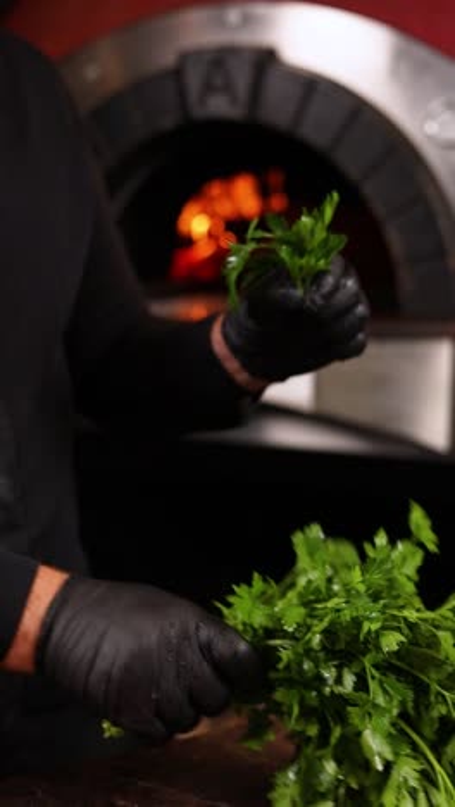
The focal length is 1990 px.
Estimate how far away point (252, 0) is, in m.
2.859
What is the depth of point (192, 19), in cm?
291.9
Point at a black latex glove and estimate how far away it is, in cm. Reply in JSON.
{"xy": [143, 656], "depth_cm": 121.2}
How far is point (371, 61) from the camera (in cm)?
279.1
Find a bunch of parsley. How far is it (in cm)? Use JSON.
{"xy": [285, 249], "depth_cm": 131.1}
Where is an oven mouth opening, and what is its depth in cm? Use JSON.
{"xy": [221, 207], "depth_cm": 324.8}
